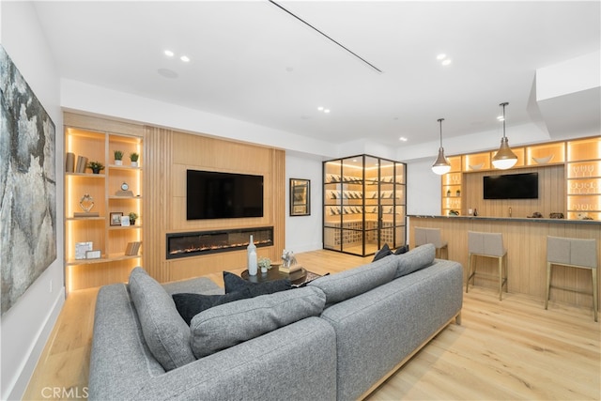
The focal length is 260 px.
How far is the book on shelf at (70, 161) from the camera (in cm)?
343.7
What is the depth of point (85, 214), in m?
3.584
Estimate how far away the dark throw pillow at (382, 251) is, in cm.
268.0
